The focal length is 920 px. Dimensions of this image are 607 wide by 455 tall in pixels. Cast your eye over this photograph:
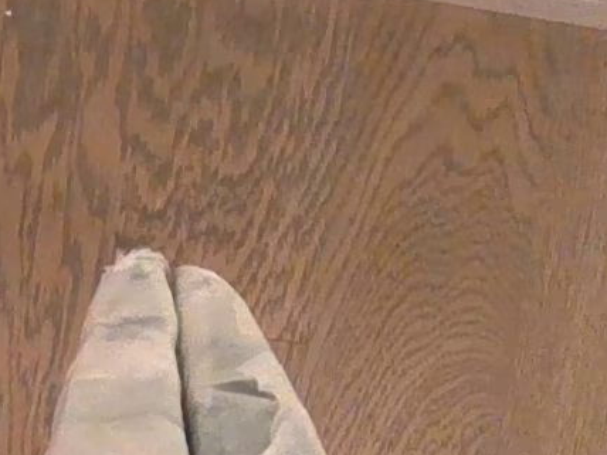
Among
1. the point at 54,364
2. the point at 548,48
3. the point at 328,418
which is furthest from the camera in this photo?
the point at 548,48

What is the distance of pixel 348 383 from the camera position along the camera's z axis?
0.575 m

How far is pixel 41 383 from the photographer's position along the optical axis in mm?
523

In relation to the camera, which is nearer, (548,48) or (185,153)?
(185,153)

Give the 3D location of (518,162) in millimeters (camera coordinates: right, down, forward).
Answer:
(125, -38, 611)

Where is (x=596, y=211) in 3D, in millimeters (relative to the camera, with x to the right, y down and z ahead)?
(174, -7, 624)

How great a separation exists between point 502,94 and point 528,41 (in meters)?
0.035

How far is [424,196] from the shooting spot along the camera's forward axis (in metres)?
0.594

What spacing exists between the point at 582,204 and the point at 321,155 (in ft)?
0.546

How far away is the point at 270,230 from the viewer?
1.859ft

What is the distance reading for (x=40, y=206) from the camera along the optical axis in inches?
20.88

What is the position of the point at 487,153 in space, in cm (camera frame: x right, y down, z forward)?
(10.6, -4.3, 60.6)

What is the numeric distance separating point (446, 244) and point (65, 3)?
0.272 metres

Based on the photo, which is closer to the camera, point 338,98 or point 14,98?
point 14,98

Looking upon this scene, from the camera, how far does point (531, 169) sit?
2.012ft

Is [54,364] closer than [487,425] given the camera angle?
Yes

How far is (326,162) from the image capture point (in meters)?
0.578

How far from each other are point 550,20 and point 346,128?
14.0 cm

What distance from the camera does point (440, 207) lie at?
1.956 feet

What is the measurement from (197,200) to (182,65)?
80 millimetres

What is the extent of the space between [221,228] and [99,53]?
127mm

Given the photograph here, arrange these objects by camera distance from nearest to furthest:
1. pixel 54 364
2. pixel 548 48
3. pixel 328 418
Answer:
pixel 54 364, pixel 328 418, pixel 548 48

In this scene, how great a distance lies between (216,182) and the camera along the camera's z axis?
55.9cm
